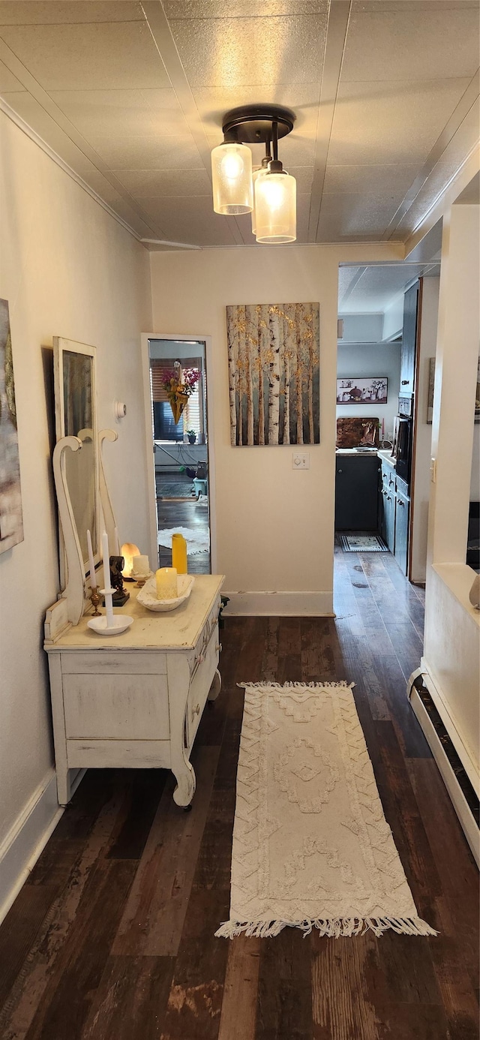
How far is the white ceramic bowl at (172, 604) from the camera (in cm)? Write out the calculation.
Endpoints: (138, 593), (190, 593)
Actual size: about 20.6 cm
Size in pixels = 190 - 138 = 52 px
Focal length: about 670 px
Depth = focal length * actual size / size in pixels = 670 * 20.6 / 52 = 265.4 cm
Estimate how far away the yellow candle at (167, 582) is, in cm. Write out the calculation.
Endpoints: (166, 567), (166, 600)
Actual size: about 12.3 cm
Size in pixels = 600 - 567 = 33 px
Depth = focal length * actual size / size in pixels = 670 * 12.3 / 33 = 249.7 cm
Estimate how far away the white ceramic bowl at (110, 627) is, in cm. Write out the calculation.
Endpoints: (87, 625), (132, 623)
Actual size: about 16.0 cm
Size in pixels = sqrt((132 - 87)^2 + (625 - 623)^2) = 45 px
Depth = focal length * actual size / size in pixels = 670 * 16.0 / 45 = 238.2 cm
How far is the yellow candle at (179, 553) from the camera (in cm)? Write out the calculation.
Endpoints: (178, 533), (180, 574)
Actual size: about 17.8 cm
Size in pixels = sqrt((180 - 178)^2 + (574 - 533)^2) = 41 px
Depth = focal length * actual size / size in pixels = 670 * 17.8 / 41 = 290.9 cm
